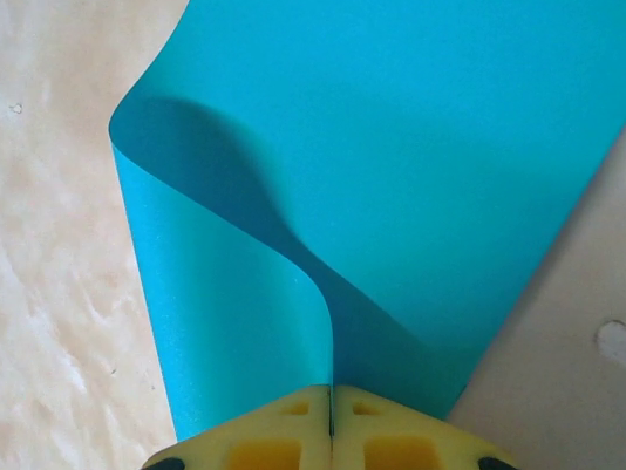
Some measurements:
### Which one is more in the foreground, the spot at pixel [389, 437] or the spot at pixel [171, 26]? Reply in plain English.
The spot at pixel [389, 437], by the look of it.

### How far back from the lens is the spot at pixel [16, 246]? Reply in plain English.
Roughly 157 mm from the viewpoint.

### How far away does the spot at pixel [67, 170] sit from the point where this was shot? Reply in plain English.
Looks like 141 mm.

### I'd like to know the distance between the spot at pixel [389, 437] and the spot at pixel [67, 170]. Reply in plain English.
About 123 mm, straight-line.

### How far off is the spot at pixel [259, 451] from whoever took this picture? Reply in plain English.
Maybe 72 mm.

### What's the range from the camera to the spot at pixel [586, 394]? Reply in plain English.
The spot at pixel [586, 394] sits about 72 mm away.

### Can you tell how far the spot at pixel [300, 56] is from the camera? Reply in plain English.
Approximately 93 mm.

